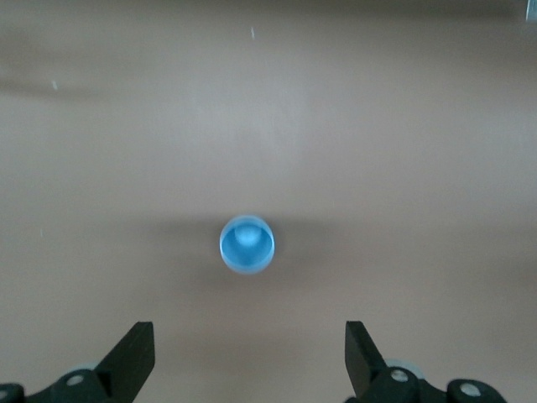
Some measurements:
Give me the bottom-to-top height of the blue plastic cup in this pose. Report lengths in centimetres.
Around 9.0 centimetres.
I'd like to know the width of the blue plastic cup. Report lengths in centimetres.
Around 8.4 centimetres.
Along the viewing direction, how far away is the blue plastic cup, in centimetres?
Around 54.4 centimetres.
